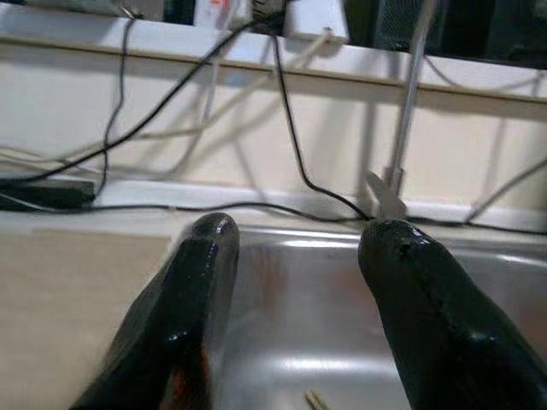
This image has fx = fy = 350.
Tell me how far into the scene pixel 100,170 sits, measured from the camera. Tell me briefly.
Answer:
Pixel 100,170 sits about 18.1 inches away.
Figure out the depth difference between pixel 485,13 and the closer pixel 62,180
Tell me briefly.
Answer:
Roughly 3.3 inches farther from the camera.
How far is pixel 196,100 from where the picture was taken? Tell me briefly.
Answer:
I'd estimate 18.1 inches.
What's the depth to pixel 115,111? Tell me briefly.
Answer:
The depth is 17.6 inches.
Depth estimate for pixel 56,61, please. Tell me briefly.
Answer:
I'd estimate 17.1 inches.
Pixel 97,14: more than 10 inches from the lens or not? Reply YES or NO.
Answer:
YES
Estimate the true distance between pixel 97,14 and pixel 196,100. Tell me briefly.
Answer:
Somewhere around 5.8 inches.
